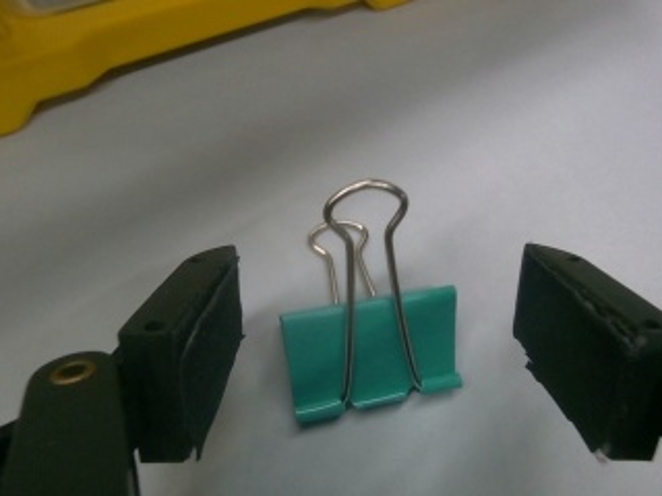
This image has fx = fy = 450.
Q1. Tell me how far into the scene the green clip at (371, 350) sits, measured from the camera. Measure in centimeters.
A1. That's 11 cm.

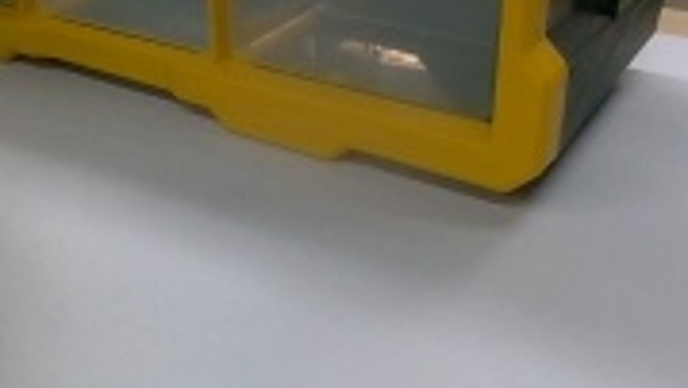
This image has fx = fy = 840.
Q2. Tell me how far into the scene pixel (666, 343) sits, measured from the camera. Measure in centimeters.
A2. That's 23 cm.

